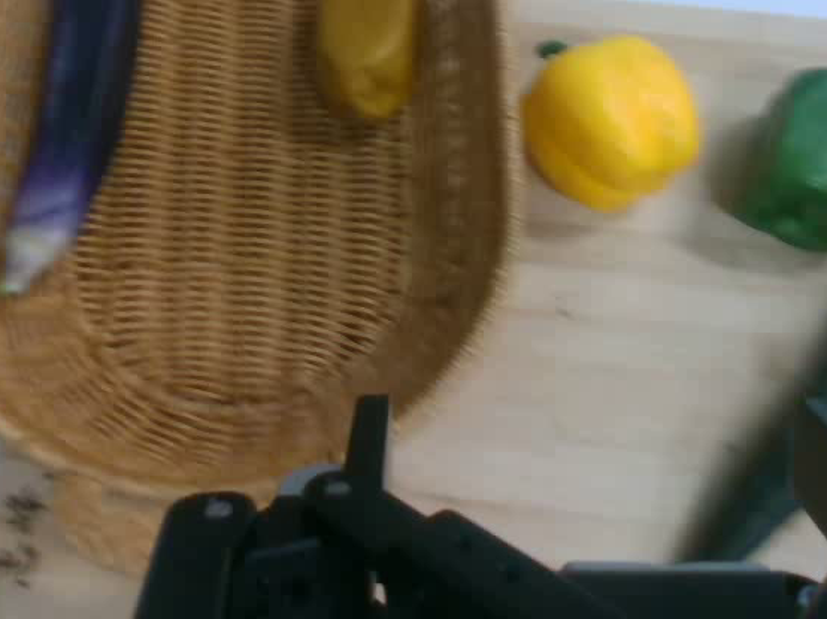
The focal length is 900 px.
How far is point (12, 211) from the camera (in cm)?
41.9
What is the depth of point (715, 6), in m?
0.52
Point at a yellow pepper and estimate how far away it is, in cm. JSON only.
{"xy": [609, 118], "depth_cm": 41.7}
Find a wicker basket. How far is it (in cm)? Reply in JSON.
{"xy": [281, 260], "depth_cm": 44.7}
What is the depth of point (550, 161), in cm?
44.2
